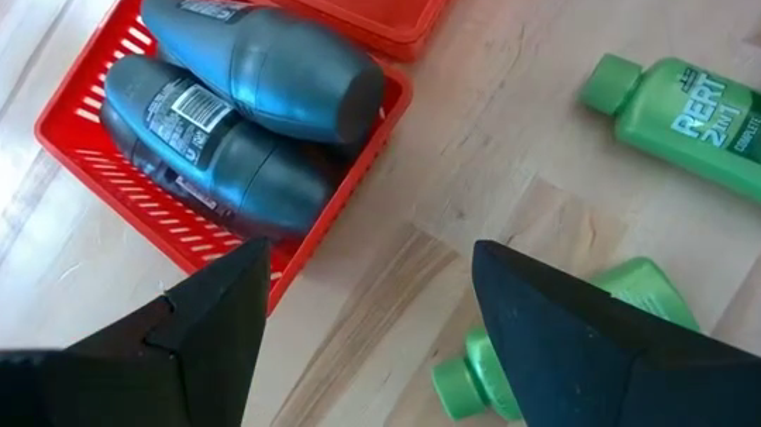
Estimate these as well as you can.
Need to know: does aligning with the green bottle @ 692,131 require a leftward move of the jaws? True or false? False.
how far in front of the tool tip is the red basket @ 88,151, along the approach About 14.0 centimeters.
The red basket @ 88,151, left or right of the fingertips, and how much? Left 14.3 centimeters.
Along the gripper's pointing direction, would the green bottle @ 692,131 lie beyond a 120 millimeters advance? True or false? False.
